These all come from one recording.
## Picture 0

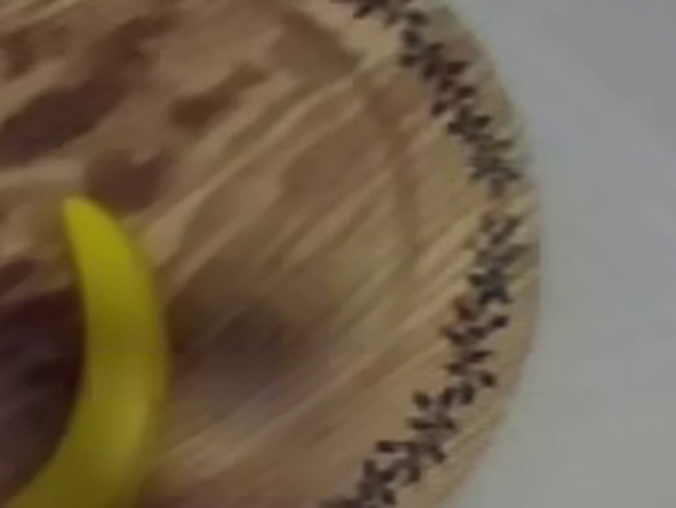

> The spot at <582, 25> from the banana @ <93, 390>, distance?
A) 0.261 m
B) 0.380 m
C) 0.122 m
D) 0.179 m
A) 0.261 m
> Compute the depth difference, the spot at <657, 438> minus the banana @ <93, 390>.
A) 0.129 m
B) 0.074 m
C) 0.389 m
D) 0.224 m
B) 0.074 m
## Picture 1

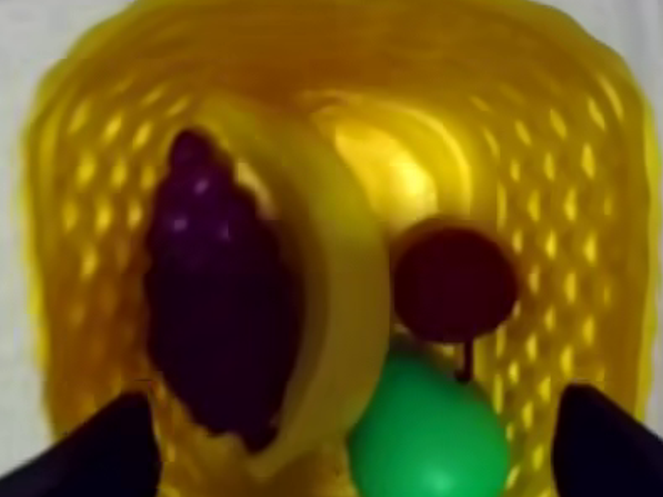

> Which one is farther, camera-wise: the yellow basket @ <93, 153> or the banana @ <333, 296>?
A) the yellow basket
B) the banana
B) the banana
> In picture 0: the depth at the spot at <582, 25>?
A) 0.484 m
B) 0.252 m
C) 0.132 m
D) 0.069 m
A) 0.484 m
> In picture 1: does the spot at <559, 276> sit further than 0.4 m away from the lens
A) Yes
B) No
B) No
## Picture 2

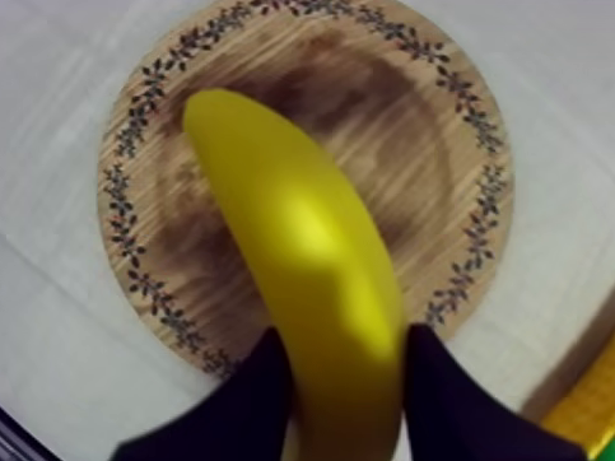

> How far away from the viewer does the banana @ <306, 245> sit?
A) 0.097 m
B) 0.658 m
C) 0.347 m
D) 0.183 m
A) 0.097 m
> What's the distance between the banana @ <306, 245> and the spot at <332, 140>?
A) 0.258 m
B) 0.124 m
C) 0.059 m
A) 0.258 m
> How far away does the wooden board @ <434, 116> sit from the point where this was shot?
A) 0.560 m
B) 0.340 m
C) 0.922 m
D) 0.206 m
B) 0.340 m
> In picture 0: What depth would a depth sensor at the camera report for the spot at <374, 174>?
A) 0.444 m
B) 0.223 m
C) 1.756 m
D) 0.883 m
A) 0.444 m
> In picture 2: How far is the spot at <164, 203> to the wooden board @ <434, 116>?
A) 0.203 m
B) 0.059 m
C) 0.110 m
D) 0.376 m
A) 0.203 m
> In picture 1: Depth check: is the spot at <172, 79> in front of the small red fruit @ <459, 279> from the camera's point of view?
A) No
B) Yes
B) Yes
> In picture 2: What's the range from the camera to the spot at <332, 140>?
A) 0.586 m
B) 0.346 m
B) 0.346 m
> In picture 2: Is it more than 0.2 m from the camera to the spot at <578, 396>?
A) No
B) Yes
B) Yes
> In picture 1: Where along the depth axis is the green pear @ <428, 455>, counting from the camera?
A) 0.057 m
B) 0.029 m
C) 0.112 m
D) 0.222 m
D) 0.222 m
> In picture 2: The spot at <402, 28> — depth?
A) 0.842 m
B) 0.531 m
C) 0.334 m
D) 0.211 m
C) 0.334 m
